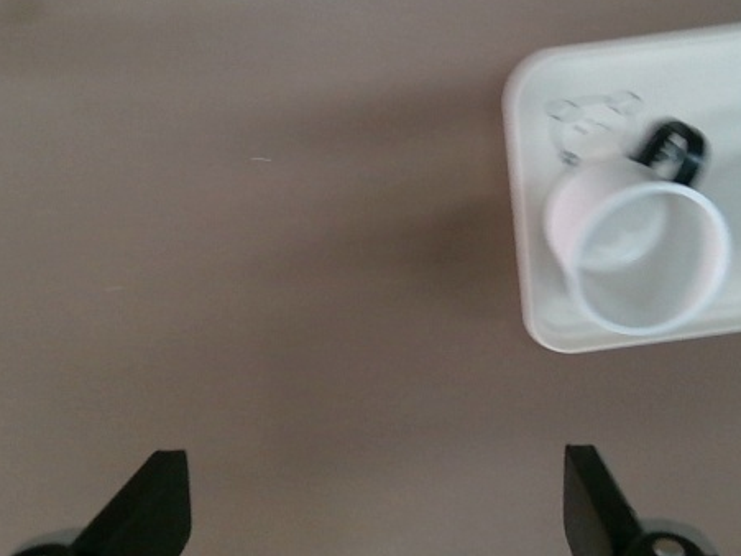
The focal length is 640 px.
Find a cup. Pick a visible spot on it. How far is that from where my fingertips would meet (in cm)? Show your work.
Where the fingertips would meet: pixel (381, 462), depth ≈ 16.4 cm
Cup: pixel (639, 242), depth ≈ 45.5 cm
Ahead = object depth - fingertip depth = 45.5 - 16.4 = 29.1 cm
Right of the fingertips ≈ 16.7 cm
Down from the fingertips ≈ -4.7 cm
Straight-line distance = √(ahead² + right² + down²) = √(29.1² + 16.7² + (-4.7)²) = 33.9 cm
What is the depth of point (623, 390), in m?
0.495
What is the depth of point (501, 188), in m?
0.439
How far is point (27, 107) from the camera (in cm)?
40.9
